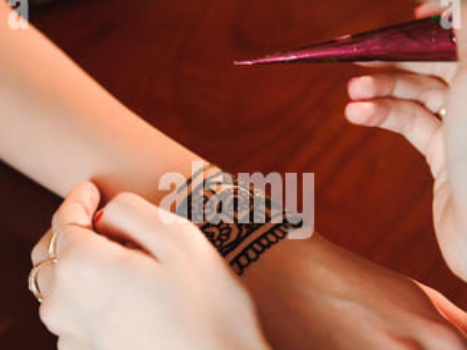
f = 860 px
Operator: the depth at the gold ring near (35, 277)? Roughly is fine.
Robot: About 13 inches.
